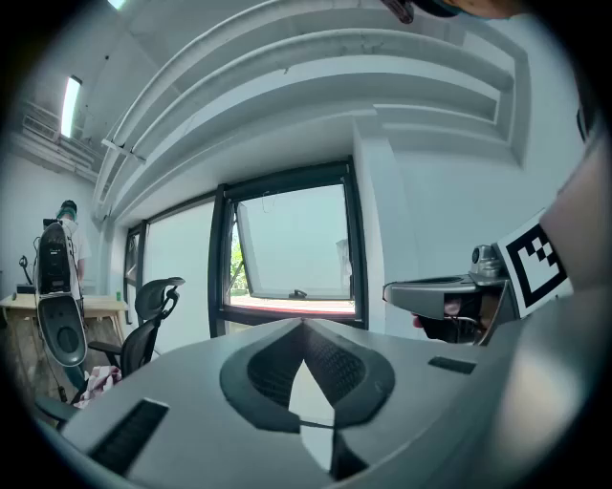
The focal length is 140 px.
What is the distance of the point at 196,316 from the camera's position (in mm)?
1025

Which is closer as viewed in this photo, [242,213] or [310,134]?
[310,134]

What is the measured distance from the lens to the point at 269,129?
1.852 feet

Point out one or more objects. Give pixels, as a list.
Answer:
- window [292,249]

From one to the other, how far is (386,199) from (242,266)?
3.373ft

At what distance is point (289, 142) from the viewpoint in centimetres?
63.4

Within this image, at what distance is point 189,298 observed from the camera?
105.9 cm

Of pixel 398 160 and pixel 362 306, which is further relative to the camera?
pixel 362 306

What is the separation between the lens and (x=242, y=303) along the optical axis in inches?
40.24

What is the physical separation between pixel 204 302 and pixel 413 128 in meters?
1.74

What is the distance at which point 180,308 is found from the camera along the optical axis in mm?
1092

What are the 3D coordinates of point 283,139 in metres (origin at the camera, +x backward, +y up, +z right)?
(-0.614, 0.509, -0.112)

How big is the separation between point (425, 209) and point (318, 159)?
2.010 feet

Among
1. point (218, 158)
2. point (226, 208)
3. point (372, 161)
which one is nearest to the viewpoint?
point (372, 161)

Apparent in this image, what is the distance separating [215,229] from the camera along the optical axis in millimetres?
866

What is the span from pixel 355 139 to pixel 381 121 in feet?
0.47

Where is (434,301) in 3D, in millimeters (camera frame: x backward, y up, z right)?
(-99, -52, 114)

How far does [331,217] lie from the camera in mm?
900
